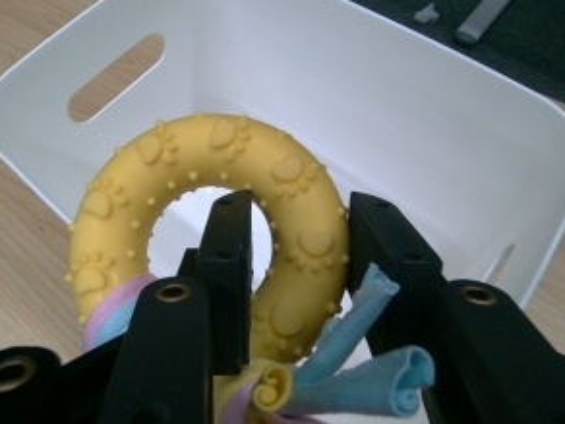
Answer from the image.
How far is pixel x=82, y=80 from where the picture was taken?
about 250 mm
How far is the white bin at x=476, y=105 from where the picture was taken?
about 223 mm
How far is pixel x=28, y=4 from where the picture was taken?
about 456 mm
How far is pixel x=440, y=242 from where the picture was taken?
about 310 mm
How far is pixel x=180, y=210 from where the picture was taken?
about 336 mm
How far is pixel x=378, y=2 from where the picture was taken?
about 1360 mm
